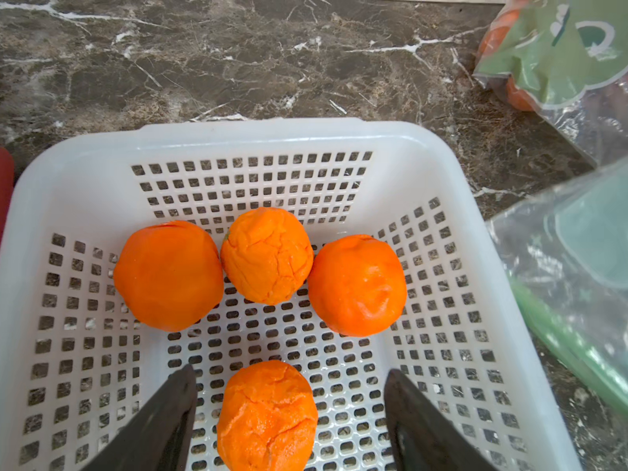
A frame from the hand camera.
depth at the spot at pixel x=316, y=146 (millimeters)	178
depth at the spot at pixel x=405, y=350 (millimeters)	218
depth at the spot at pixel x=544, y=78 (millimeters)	331
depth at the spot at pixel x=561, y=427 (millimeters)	145
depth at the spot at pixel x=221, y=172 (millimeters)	172
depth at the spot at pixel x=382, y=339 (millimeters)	238
